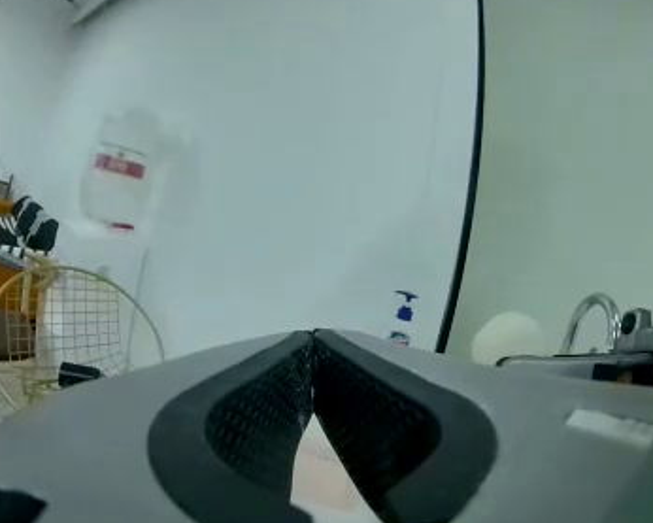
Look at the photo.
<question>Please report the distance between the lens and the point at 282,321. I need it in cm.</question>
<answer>81.9 cm</answer>
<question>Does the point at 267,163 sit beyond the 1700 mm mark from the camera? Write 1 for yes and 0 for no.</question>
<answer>0</answer>
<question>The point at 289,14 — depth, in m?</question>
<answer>0.820 m</answer>
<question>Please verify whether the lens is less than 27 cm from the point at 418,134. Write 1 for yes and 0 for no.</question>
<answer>0</answer>
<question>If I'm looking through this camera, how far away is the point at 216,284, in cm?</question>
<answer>91.9 cm</answer>
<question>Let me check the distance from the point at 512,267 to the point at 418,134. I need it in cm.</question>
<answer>44.7 cm</answer>
